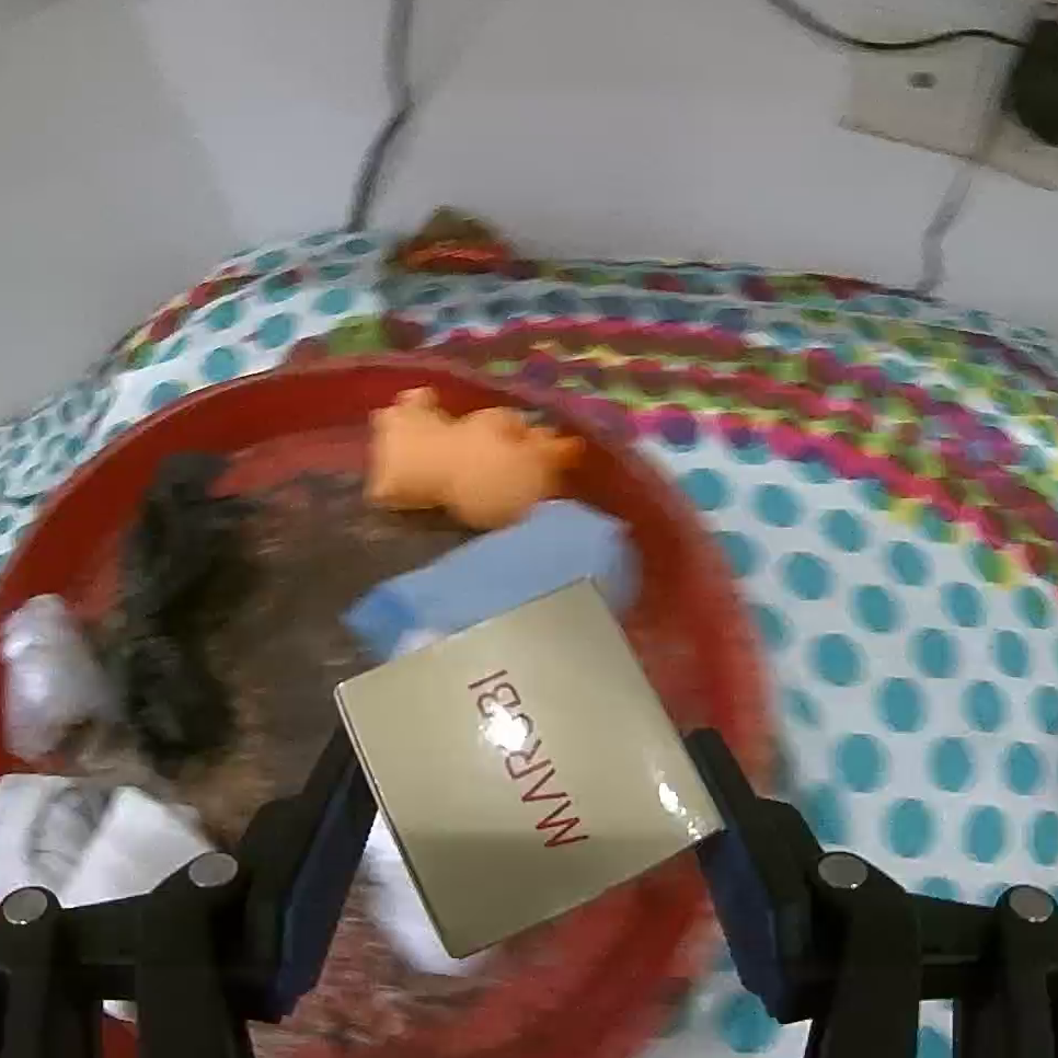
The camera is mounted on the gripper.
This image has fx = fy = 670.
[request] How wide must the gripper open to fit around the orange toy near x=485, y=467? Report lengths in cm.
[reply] About 4.5 cm across.
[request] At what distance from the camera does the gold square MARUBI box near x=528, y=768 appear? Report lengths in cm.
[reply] I'd estimate 8.8 cm.
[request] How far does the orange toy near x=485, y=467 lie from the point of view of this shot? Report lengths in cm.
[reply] About 25.4 cm.
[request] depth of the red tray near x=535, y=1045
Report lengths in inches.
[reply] Its depth is about 7.0 in.
